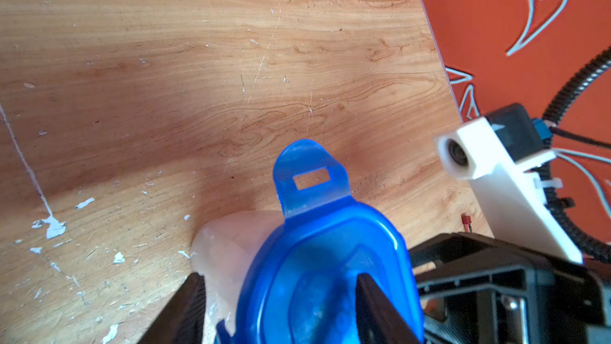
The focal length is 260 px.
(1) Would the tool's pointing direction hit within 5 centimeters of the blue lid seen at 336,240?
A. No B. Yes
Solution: B. Yes
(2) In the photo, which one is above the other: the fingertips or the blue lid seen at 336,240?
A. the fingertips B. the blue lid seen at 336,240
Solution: B. the blue lid seen at 336,240
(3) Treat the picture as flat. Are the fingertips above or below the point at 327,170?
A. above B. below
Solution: B. below
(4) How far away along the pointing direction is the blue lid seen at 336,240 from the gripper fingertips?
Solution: 0.8 centimeters.
